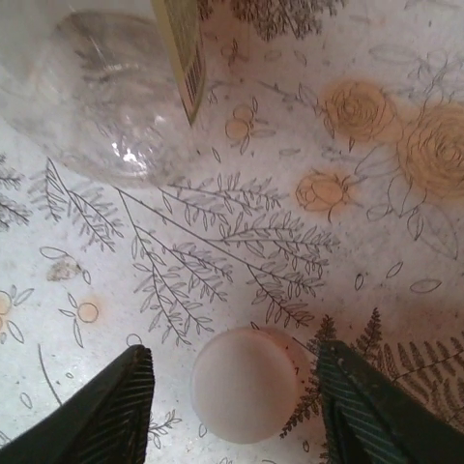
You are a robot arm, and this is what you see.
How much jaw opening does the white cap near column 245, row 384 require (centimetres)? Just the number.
4.2

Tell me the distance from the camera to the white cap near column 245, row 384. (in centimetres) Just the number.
14.3

